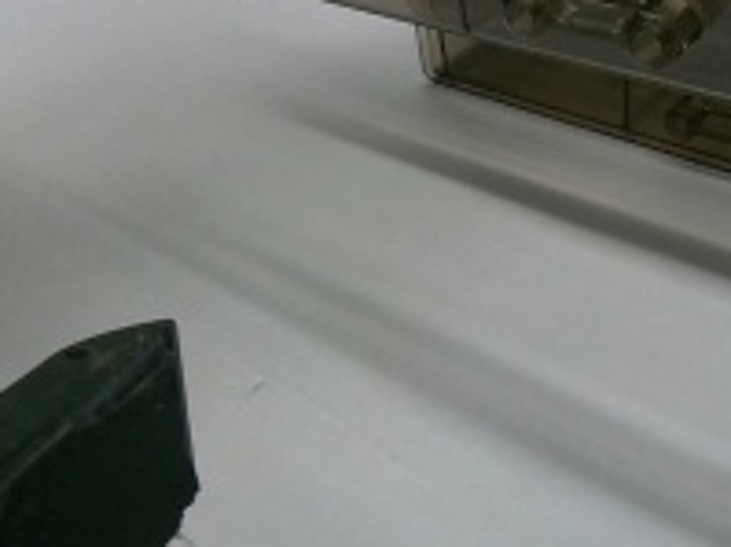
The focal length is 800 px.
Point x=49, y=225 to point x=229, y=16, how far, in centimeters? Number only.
14.1
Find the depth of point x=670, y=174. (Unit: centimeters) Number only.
22.7
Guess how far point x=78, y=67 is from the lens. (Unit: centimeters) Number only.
35.0
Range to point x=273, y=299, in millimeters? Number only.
221
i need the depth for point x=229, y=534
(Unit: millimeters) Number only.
171
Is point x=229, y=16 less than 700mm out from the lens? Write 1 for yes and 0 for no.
1
